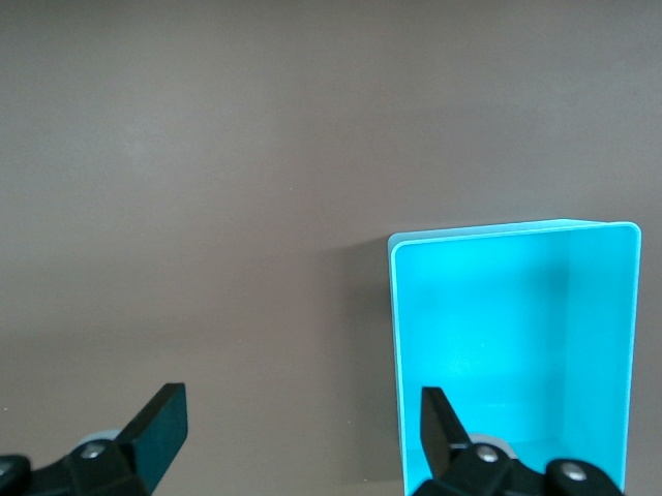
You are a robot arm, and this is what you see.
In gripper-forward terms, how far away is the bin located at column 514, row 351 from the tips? approximately 33.8 cm
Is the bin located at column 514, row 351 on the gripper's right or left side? right
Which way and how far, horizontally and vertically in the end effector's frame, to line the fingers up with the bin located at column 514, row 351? 24.8 cm right, 11.3 cm down
